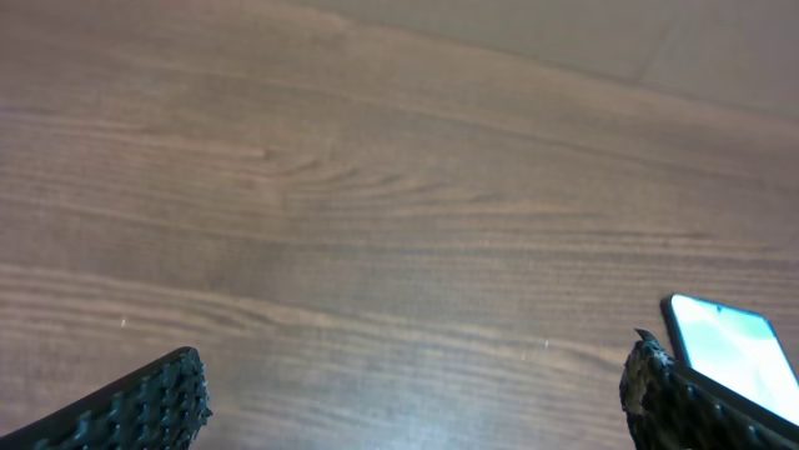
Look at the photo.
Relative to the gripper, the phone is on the right.
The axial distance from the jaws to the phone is 13.1 cm.
